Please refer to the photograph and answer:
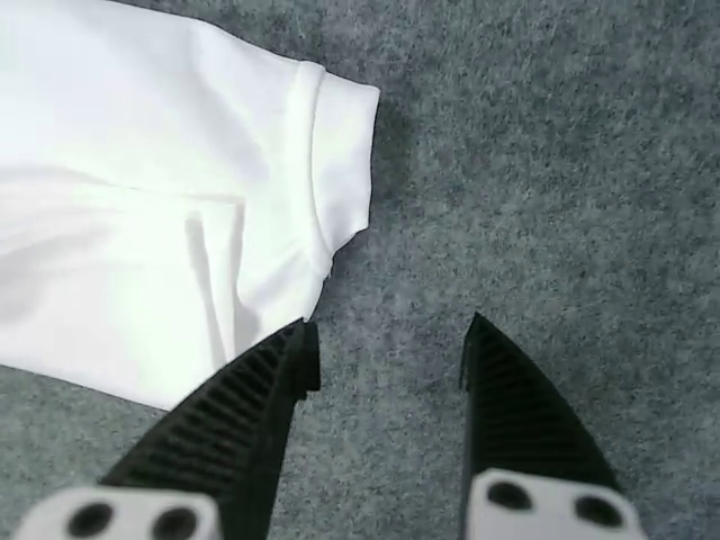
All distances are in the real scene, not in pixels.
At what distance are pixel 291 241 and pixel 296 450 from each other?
3.88 inches

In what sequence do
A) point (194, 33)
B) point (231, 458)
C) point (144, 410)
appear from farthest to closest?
point (144, 410) > point (194, 33) > point (231, 458)

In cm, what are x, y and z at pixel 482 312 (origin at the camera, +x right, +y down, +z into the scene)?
(5.1, 1.9, 20.2)

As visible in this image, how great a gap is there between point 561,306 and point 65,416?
0.21m

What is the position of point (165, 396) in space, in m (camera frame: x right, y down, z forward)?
(-0.075, 0.053, 0.206)

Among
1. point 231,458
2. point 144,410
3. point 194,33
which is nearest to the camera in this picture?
point 231,458

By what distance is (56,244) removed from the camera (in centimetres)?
19.1

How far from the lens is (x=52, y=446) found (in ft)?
0.73

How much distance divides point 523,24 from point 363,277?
0.10 meters

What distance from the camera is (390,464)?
0.741ft

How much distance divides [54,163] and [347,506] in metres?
0.19

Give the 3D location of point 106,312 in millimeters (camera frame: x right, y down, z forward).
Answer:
(-96, 19, 199)

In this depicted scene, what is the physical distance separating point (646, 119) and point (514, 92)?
0.05 meters

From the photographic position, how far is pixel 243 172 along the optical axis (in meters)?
0.17

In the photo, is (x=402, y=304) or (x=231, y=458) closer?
(x=231, y=458)

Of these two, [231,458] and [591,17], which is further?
[591,17]

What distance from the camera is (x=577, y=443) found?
87 mm

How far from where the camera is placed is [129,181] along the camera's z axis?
0.18 metres

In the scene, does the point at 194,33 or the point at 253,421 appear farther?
the point at 194,33

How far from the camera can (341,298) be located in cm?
20.0

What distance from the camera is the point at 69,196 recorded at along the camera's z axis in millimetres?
186

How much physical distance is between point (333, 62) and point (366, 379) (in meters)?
0.12

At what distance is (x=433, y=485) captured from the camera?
0.754 feet
